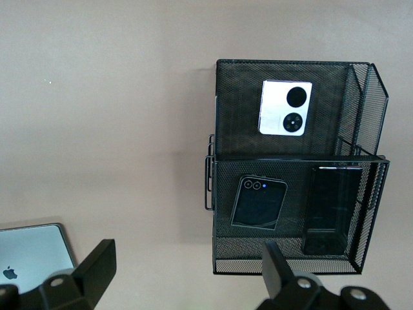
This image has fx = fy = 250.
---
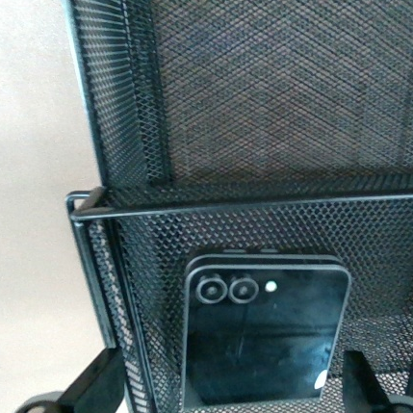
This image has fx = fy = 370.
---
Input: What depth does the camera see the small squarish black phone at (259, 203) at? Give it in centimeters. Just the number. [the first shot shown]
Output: 37.8
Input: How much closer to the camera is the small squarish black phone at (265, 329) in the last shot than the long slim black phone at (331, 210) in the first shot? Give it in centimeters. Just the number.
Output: 21.9
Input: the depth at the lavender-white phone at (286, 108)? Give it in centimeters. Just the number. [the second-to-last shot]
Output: 38.6
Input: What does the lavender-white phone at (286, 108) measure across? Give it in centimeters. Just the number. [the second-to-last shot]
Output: 7.4
